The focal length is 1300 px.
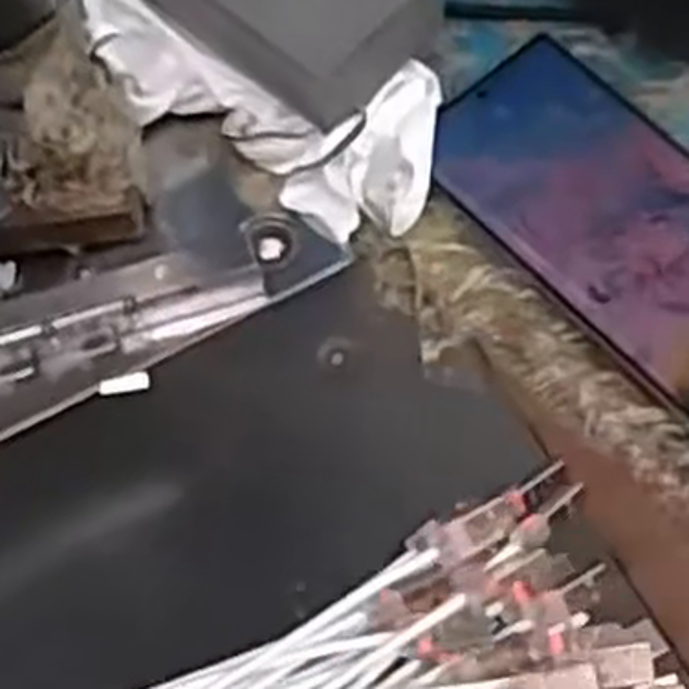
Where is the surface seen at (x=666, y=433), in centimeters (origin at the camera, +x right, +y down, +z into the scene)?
(10.2, 2.8, 40.9)

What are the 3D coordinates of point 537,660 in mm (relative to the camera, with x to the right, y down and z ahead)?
(56, 91, 367)

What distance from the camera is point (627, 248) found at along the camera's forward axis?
0.425 metres

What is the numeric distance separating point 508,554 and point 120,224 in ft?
0.564

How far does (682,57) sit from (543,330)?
4.73 inches

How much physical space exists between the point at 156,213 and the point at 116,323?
58 mm

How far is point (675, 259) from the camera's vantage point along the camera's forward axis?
0.421 meters

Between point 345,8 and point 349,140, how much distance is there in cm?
4.3

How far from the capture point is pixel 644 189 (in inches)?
17.16

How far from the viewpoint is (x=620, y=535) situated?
39.7 cm

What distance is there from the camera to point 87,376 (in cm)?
44.4

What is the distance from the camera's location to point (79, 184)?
0.420 meters

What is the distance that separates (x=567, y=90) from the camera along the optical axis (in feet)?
1.484

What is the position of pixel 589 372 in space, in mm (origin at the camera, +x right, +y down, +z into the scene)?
(79, 9, 420)

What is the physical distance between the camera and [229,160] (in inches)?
18.39

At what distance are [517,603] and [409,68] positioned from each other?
19.1 centimetres

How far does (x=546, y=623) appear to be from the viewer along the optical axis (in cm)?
36.9
